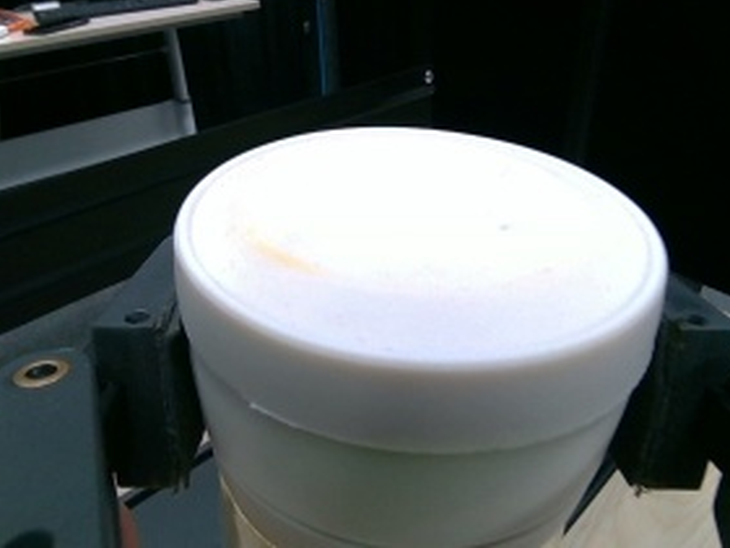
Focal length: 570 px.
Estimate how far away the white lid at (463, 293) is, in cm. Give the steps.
Actual size ≈ 5.6 cm
Opposite edges: (177, 271), (659, 308)
Size in the image = √((659 − 177)² + (308 − 271)²) = 483 px
Depth = focal length × actual size ÷ size in the image = 570 × 5.6 ÷ 483 = 6.6 cm
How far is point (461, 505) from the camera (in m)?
0.063
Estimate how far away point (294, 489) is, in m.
0.067
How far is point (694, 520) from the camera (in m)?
0.332
